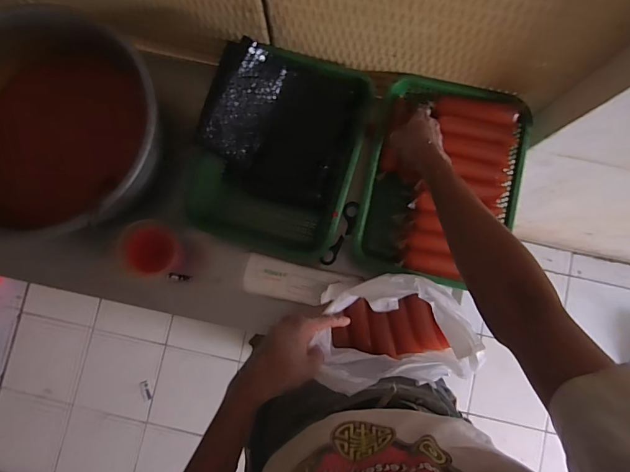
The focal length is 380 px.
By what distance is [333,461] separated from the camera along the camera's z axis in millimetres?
341

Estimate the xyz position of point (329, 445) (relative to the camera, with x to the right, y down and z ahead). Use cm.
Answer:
(1.4, 19.9, 36.0)

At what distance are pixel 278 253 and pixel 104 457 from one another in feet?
4.286

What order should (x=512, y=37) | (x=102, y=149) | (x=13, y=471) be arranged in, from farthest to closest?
(x=13, y=471), (x=102, y=149), (x=512, y=37)

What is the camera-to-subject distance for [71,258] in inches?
27.57

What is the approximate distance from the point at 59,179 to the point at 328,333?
546 mm

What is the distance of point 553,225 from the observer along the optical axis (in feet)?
4.213

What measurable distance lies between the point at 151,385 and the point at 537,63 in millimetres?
1568

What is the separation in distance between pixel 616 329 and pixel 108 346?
204.3 centimetres

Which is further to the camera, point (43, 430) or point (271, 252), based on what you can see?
point (43, 430)

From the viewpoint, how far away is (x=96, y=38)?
0.628 meters

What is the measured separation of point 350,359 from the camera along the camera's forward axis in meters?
0.571

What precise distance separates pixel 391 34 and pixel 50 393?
168.0 centimetres

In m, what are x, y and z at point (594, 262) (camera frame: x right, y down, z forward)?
(1.098, 0.104, 1.489)

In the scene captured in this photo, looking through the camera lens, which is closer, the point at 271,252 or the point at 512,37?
the point at 512,37

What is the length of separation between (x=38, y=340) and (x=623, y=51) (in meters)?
1.924

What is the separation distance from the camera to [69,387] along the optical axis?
146.3cm

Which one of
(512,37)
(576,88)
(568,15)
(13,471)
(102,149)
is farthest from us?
(13,471)

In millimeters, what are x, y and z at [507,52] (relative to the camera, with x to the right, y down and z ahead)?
(289, -276, 571)

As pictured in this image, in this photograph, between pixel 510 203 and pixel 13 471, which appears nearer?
pixel 510 203

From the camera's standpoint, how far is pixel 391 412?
41.9 centimetres

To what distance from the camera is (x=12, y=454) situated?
4.696 ft

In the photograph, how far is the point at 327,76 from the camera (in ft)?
2.187
